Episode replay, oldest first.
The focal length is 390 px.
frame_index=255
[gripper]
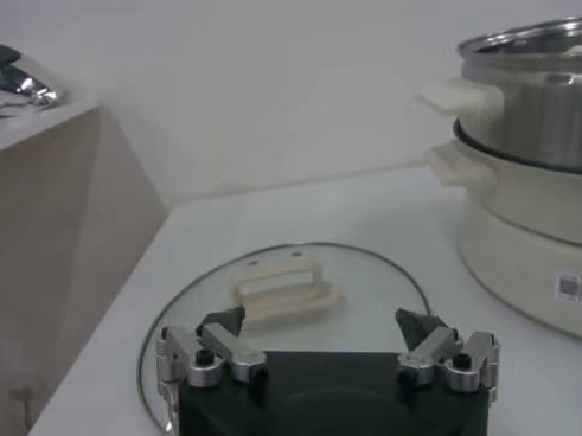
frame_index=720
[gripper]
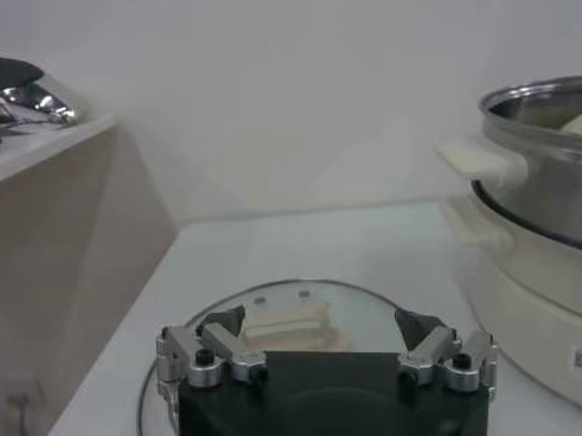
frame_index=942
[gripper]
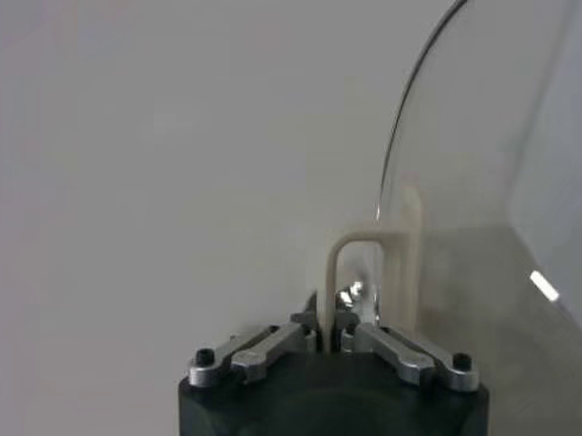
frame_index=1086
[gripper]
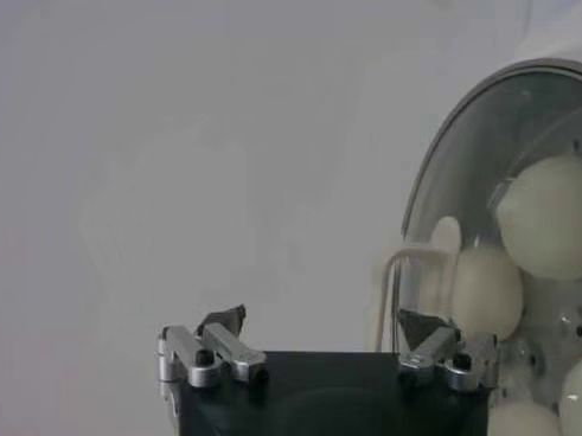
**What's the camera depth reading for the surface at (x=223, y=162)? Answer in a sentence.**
It's about 49.8 cm away.

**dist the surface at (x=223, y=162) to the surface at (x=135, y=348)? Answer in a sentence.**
That's roughly 26.8 cm.

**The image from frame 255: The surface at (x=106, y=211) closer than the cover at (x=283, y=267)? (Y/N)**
N

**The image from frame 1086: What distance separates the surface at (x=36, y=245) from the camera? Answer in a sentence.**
It's about 49.7 cm away.

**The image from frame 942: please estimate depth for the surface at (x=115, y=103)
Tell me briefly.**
Approximately 51.8 cm.

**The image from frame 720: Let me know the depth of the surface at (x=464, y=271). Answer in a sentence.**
It's roughly 48.3 cm from the lens.

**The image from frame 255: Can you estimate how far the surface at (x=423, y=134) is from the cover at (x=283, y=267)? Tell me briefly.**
roughly 41.5 cm

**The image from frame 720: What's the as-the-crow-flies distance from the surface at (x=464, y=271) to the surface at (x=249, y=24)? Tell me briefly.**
Roughly 46.7 cm.

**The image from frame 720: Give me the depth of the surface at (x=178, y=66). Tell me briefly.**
62.3 cm from the camera.

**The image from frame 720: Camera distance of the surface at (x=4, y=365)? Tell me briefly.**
93.8 cm, roughly.

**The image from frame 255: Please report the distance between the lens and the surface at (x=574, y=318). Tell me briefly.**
29.7 cm or so.

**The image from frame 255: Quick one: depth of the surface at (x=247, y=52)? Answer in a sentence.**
Its depth is about 61.9 cm.

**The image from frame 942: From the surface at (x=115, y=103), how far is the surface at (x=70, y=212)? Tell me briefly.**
Looks like 16.2 cm.

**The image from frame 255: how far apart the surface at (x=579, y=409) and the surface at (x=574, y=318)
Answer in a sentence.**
I'd say 6.8 cm.

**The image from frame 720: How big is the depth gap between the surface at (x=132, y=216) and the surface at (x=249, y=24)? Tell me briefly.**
Close to 15.5 cm.

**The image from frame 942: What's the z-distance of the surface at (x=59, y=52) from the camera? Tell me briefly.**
Approximately 49.4 cm.

